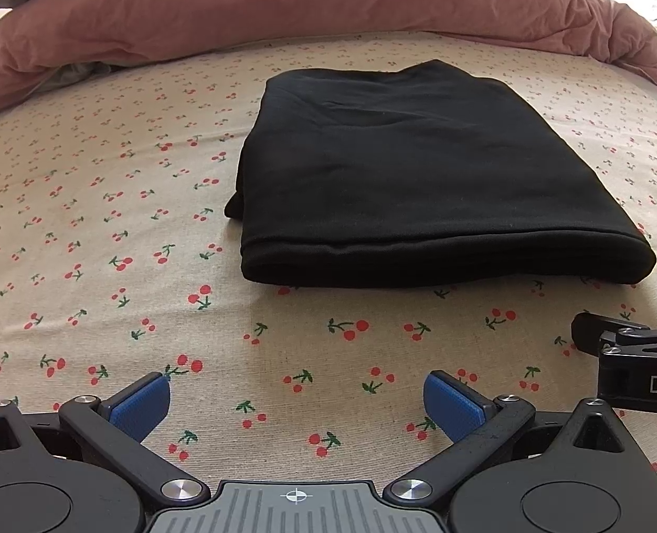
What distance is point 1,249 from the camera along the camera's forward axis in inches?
8.80

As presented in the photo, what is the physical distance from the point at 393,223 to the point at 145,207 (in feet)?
0.563

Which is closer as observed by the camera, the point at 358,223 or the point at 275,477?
the point at 275,477

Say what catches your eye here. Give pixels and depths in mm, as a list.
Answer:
- pants (412, 179): 206 mm
- bed (34, 284): 197 mm

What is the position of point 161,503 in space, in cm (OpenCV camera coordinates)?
(-2.8, 4.1, 5.4)

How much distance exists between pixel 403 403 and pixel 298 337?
0.180 ft

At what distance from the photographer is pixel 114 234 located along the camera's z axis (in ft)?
0.745

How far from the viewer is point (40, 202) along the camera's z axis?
0.266 metres

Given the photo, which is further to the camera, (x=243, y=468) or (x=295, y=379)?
(x=295, y=379)

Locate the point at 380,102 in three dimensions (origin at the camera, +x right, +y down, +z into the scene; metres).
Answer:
(0.044, -0.133, 0.298)

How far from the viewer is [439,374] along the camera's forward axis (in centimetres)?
12.9

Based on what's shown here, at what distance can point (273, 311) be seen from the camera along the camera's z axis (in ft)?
0.600

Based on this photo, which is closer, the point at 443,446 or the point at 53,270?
the point at 443,446

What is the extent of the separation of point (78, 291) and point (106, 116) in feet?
0.999

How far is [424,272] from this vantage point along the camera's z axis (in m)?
0.180

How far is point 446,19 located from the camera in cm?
57.6

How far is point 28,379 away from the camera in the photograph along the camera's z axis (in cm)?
14.9

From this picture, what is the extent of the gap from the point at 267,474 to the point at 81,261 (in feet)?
0.581
